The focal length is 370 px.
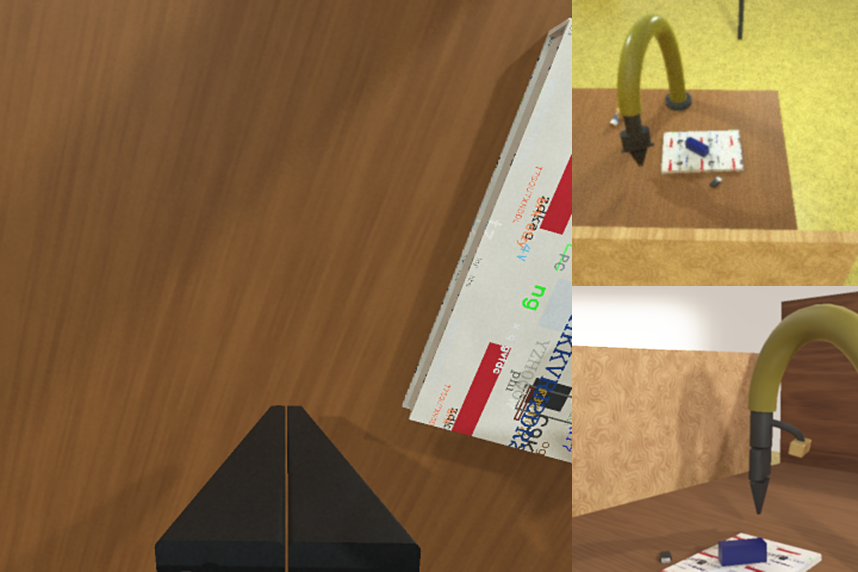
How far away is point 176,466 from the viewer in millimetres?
180

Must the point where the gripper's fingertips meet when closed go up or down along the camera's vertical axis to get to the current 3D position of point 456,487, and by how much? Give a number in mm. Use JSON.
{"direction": "down", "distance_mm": 52}

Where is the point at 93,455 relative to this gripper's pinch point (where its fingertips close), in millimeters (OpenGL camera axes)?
(-95, -38, -43)

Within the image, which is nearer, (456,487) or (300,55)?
(300,55)

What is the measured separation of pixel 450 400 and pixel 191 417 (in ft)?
0.385

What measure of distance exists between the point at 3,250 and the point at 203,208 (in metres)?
0.091

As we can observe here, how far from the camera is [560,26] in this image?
0.131 metres

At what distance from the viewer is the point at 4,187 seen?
15.0cm

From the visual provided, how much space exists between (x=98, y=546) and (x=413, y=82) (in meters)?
0.266

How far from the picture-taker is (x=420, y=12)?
136mm

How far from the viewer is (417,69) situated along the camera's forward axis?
0.140 metres

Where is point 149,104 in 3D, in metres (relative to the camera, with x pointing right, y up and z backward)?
(-0.054, 0.072, -0.143)

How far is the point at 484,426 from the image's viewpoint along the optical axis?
0.529 ft

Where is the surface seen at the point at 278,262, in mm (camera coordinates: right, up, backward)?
(-4, 10, -157)

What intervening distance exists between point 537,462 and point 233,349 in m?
0.155

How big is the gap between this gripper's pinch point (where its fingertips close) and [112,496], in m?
0.118

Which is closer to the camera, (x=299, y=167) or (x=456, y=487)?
(x=299, y=167)

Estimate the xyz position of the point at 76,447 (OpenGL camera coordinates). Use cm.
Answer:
(-10.3, -8.0, -17.8)

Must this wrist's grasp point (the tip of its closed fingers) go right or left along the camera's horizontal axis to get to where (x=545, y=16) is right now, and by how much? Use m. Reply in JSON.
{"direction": "right", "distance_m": 0.095}

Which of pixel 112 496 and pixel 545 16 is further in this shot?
pixel 112 496

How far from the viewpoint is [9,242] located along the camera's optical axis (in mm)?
155

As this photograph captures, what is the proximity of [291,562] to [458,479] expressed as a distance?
0.147 m

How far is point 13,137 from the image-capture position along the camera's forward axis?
0.479 feet

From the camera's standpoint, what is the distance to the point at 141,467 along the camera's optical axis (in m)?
0.180

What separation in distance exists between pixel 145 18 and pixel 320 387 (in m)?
0.166
